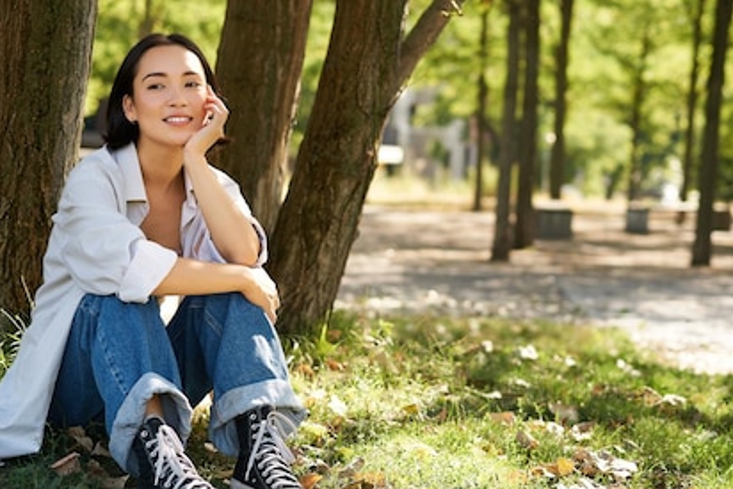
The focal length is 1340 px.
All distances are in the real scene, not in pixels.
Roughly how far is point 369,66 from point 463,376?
1.73 meters

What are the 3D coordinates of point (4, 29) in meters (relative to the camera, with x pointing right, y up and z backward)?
(-1.60, 0.95, -5.97)

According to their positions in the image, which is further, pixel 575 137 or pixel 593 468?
pixel 575 137

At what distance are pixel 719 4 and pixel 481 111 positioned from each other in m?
11.0

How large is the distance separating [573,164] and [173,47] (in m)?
54.5

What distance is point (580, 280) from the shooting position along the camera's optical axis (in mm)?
16189

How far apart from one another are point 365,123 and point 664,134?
41743 mm

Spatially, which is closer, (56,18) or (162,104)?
(162,104)

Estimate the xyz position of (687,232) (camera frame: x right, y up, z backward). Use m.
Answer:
(6.89, 0.27, -28.58)

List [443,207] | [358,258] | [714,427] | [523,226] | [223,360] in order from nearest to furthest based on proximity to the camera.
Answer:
[223,360] < [714,427] < [358,258] < [523,226] < [443,207]

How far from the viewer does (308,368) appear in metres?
6.52

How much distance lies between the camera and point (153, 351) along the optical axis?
4.34 m

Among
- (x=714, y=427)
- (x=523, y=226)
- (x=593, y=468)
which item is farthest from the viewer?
(x=523, y=226)

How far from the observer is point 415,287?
46.8 feet

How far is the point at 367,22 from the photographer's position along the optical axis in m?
6.91

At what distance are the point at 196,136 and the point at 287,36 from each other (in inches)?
96.5

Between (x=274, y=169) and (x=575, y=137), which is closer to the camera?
(x=274, y=169)

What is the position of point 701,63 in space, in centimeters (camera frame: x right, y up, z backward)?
(698, 378, -2765)

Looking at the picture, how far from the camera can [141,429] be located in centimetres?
430

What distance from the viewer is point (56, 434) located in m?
4.90

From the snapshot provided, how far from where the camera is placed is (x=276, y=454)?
14.6 feet

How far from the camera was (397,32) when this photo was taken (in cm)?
697

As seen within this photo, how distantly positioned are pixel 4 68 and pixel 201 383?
2.00m
